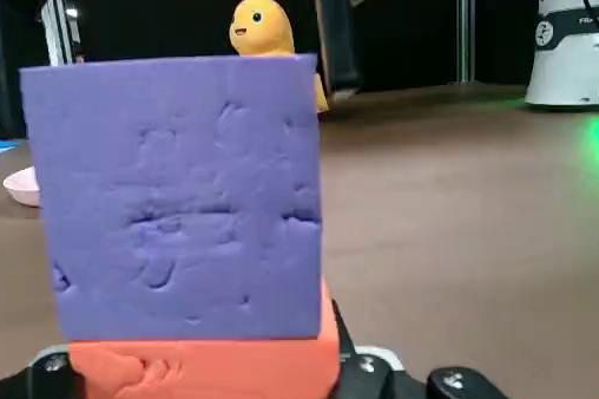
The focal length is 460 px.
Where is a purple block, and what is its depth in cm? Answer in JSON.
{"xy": [176, 165], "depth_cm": 9.2}
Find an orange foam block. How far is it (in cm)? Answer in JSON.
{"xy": [152, 391], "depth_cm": 10.2}
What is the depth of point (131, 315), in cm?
9.9
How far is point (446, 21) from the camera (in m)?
1.33
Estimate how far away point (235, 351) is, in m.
0.10
